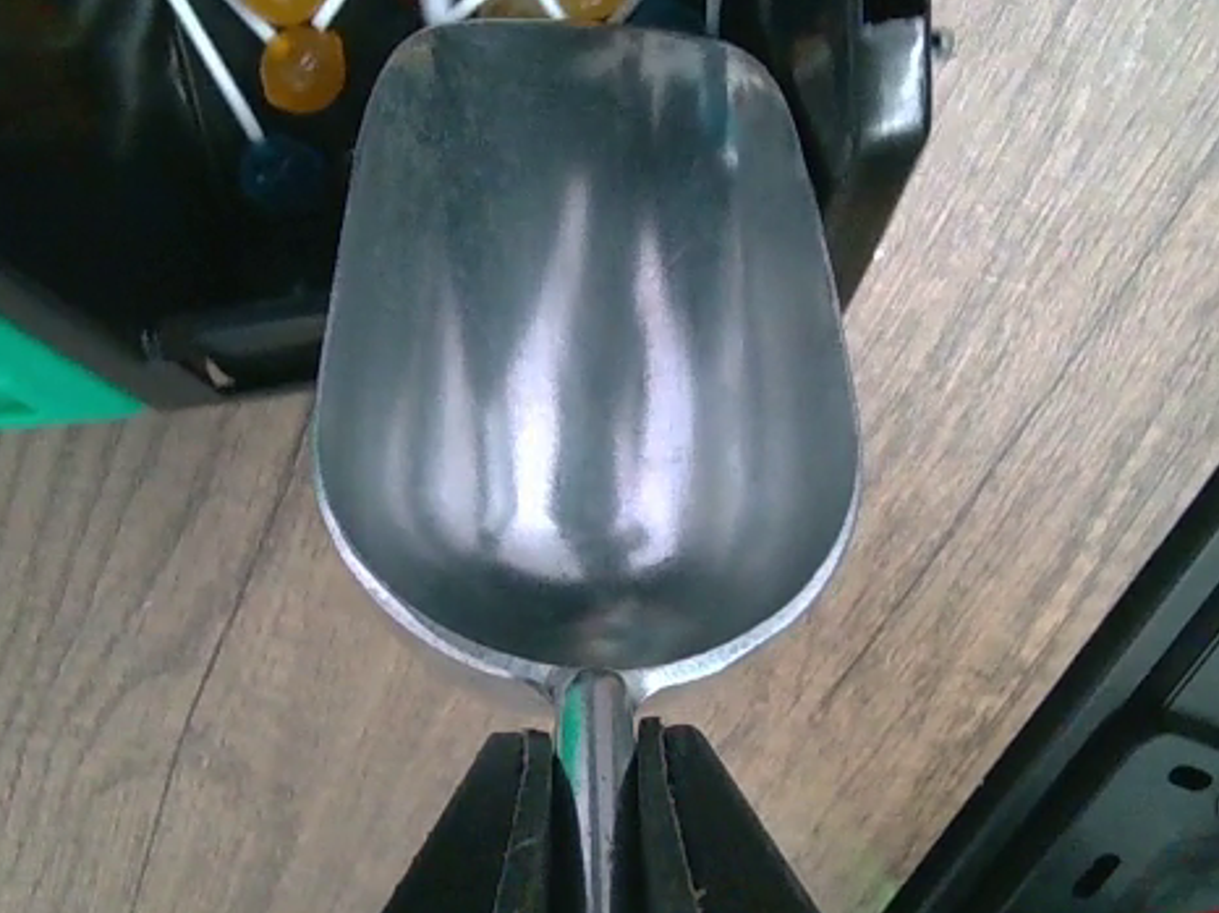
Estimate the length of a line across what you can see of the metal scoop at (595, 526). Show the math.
True size: about 5.2 cm
Opposite edges: (326, 514), (846, 538)
Apparent size = sqrt((846 - 326)^2 + (538 - 514)^2) = 521 px
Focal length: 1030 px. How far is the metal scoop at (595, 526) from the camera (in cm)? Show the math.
Depth = focal length * true size / apparent size = 1030 * 5.2 / 521 = 10.3 cm
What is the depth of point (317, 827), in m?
0.260
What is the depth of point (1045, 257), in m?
0.201
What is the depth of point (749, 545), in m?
0.102
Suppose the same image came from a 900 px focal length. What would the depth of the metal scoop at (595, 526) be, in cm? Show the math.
Depth = focal length * true size / apparent size = 900 * 5.2 / 521 = 9.0 cm
